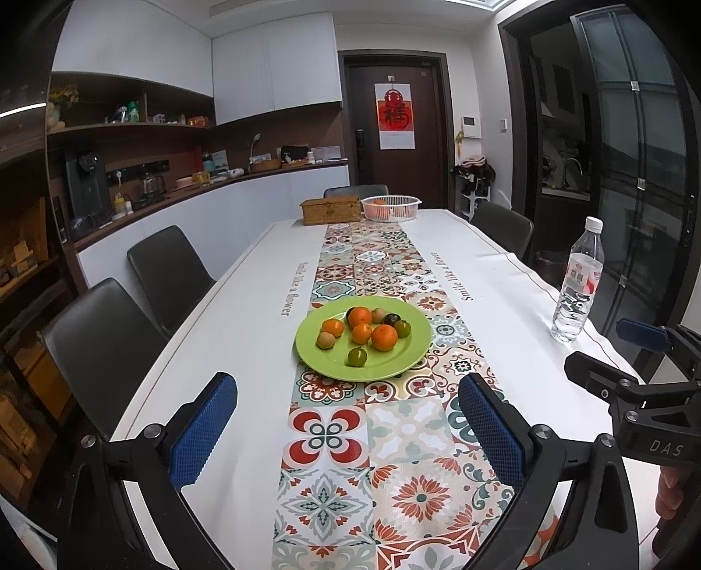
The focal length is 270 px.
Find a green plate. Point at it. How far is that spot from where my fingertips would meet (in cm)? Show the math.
Where the fingertips would meet: at (347, 368), depth ≈ 13.1 cm
Green plate: at (329, 363), depth ≈ 38.6 cm
Ahead = object depth - fingertip depth = 38.6 - 13.1 = 25.5 cm
Right of the fingertips ≈ -2.6 cm
Down from the fingertips ≈ 6.1 cm
Distance = √(ahead² + right² + down²) = √(25.5² + (-2.6)² + 6.1²) = 26.3 cm
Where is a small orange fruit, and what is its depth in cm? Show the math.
Location: (385, 335)
Edge pixels: (384, 324), (384, 351)
Size in pixels = 351 - 324 = 27 px
Physical size ≈ 4.0 cm
Distance = focal length × physical size / size in pixels = 270 × 4.0 / 27 = 40.0 cm
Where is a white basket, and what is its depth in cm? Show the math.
Location: (398, 208)
Edge pixels: (362, 208), (417, 208)
Size in pixels = 417 - 362 = 55 px
Physical size ≈ 23.5 cm
Distance = focal length × physical size / size in pixels = 270 × 23.5 / 55 = 115.4 cm
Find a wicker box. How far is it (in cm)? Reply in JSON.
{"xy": [320, 210], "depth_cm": 112.1}
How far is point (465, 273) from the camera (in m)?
0.627
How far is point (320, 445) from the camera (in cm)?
28.2
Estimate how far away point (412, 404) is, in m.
0.322
